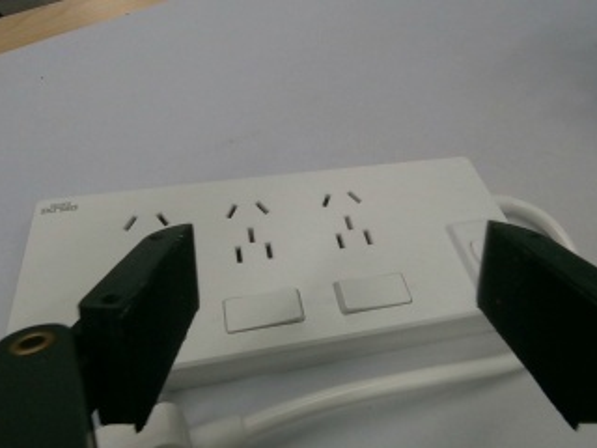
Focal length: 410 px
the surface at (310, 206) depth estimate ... 0.186 m
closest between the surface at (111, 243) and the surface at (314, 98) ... the surface at (111, 243)
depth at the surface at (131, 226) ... 0.173 m
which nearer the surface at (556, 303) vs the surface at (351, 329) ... the surface at (556, 303)
